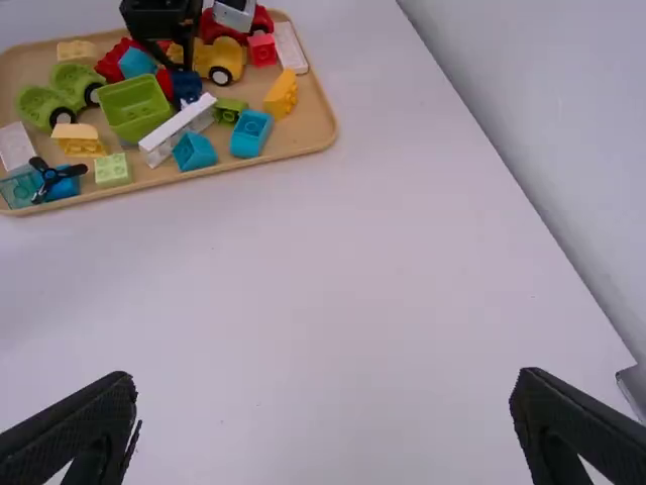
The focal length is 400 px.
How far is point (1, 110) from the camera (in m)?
0.460
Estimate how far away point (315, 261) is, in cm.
39.5
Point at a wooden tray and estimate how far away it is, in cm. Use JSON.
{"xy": [308, 130], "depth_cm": 47.1}
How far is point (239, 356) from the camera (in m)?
0.348
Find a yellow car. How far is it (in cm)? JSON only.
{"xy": [220, 61], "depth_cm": 48.6}
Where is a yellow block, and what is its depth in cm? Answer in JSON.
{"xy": [281, 98], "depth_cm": 45.1}
